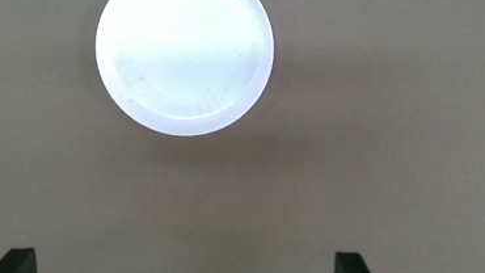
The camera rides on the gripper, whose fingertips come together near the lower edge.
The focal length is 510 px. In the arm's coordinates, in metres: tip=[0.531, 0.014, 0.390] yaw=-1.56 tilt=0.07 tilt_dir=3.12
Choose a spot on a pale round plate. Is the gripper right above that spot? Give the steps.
Pale round plate: at (184, 41)
Going straight down, the gripper lands at: (210, 68)
Gap right in the picture ≈ -0.028 m
Gap up in the picture ≈ 0.029 m
Picture right, in the arm's axes = (cos(yaw), sin(yaw)) = (cos(-1.56), sin(-1.56)) = (0.011, -1.000)
Picture up, in the arm's axes = (-sin(yaw), cos(yaw)) = (1.000, 0.011)
Move = gap right * picture right + gap up * picture up = -0.028 * (0.011, -1.000) + 0.029 * (1.000, 0.011) = (0.029, 0.028) m
New position = tip + move = (0.531, 0.014) + (0.029, 0.028) = (0.560, 0.042) m
Distance to move = sqrt(0.029^2 + 0.028^2) = 0.040 m
Lined up (within 0.02 m)? 0.040 >= 0.02, so no
